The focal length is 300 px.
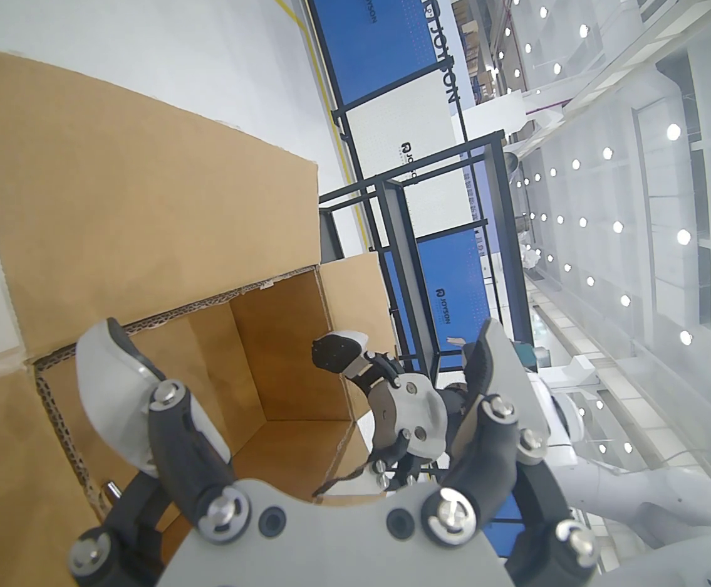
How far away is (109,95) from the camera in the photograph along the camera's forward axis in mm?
131

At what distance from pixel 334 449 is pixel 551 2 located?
6.68 meters

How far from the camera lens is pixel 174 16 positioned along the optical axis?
1.27 meters

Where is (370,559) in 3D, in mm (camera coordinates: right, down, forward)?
(3, 55, 58)

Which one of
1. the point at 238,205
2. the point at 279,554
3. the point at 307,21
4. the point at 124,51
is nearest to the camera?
the point at 279,554

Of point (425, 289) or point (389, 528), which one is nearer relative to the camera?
point (389, 528)

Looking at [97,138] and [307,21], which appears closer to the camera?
[97,138]

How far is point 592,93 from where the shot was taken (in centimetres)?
428.3

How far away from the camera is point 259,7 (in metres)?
2.00

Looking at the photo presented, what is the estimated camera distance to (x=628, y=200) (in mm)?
4496

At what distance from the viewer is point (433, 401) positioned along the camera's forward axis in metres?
0.26

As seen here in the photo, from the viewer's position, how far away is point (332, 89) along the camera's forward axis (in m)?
2.93

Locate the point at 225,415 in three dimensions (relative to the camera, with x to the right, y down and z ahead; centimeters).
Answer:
(-17.4, 16.3, 38.1)

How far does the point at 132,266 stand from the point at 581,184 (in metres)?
6.69

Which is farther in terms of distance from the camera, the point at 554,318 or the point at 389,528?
the point at 554,318

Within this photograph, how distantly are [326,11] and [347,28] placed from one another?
0.27 metres

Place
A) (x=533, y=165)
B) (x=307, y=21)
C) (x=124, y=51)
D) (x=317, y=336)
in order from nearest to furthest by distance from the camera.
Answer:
(x=317, y=336) → (x=124, y=51) → (x=307, y=21) → (x=533, y=165)

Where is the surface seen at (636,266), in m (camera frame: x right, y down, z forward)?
(4.244, -0.417, 4.540)

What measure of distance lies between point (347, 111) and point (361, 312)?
3085 millimetres

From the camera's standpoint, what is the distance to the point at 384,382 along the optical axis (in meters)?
0.26

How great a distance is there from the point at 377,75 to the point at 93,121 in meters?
3.29

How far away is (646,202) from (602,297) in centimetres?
167.2

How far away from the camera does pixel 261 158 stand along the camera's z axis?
0.812ft
